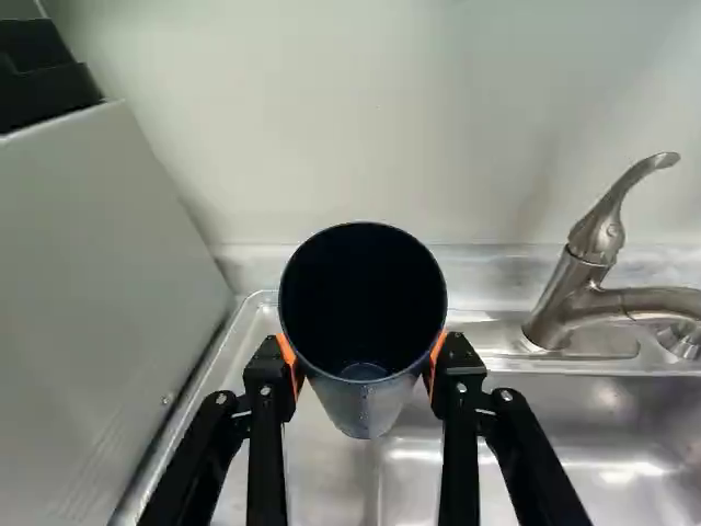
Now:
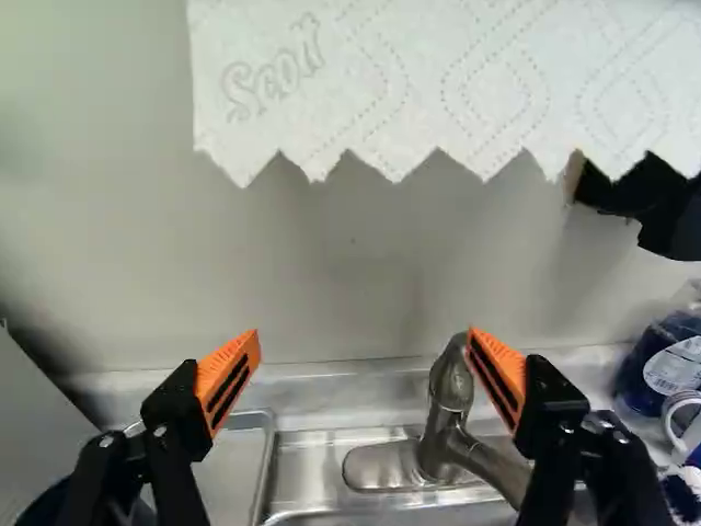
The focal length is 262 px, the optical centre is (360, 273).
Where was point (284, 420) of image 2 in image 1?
hidden
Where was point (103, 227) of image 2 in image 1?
[257, 81]
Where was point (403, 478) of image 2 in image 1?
[511, 348]
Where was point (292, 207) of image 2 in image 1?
[446, 49]
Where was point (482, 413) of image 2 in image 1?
hidden
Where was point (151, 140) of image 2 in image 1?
out of view
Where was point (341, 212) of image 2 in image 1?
[497, 54]
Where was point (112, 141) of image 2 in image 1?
out of view
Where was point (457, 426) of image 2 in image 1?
[591, 285]
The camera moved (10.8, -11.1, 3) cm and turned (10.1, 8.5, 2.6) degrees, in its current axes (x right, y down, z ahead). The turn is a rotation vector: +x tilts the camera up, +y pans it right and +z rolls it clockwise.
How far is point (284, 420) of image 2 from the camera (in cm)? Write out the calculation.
Same point in image 1: hidden, so can't triangulate
Depth ~ 42.0 cm
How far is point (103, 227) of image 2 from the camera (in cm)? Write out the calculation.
Same point in image 1: (257, 81)
Lens distortion: small
Corrected for the turn = (257, 81) rotated by (-10.1, -8.5, -2.6) degrees = (215, 139)
Parallax in x = 215 - 103 = 112 px
Pixels from centre = 215 - 360 = -145 px
Depth = (focal length * move right - pixels from centre * move ahead) / parallax = (262 * 10.8 - (-145) * 3) / 112 = (2829.6 - (-435)) / 112 = 3264.6 / 112 = 29.1 cm
